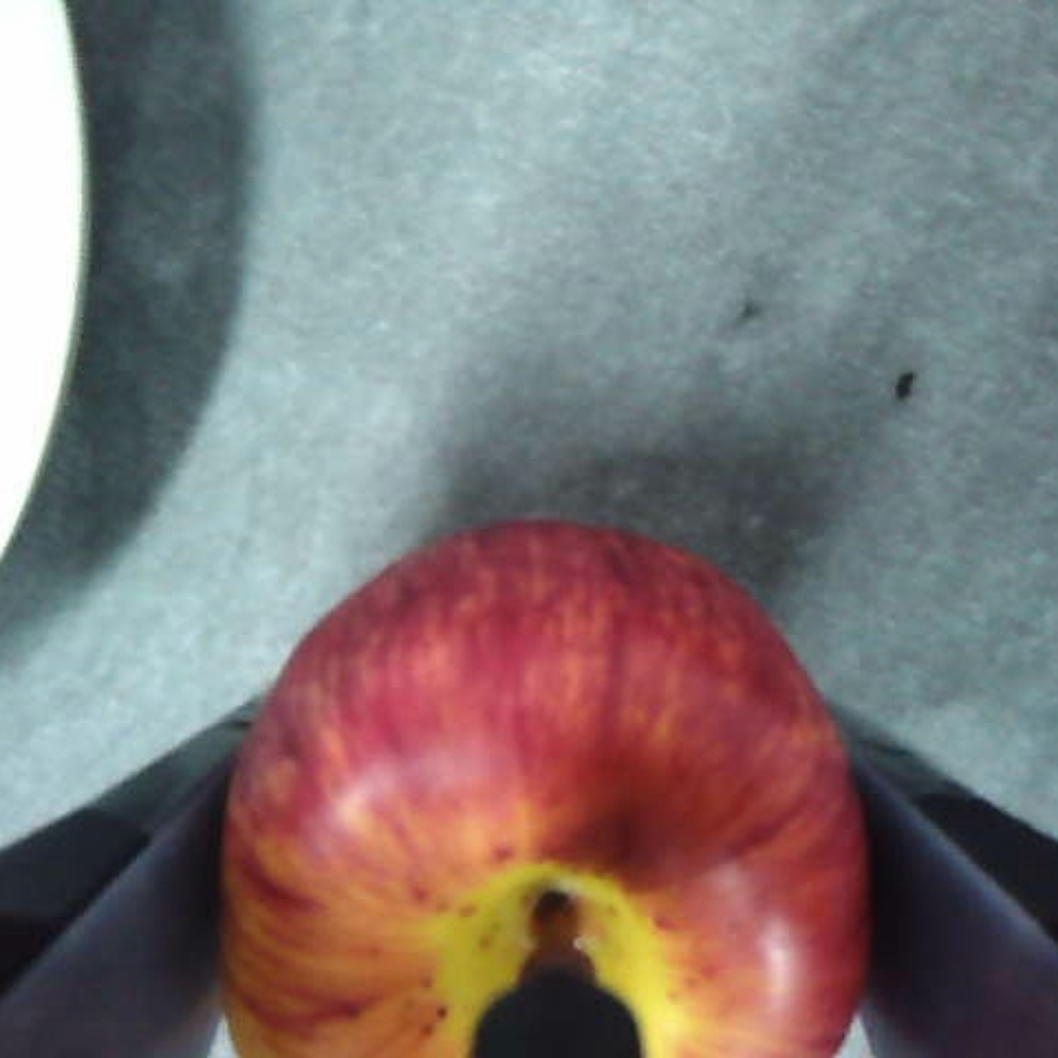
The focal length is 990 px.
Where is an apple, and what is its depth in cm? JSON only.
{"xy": [547, 750], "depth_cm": 8.5}
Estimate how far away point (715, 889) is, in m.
0.087
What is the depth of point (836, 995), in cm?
9.2
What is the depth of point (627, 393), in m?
0.146
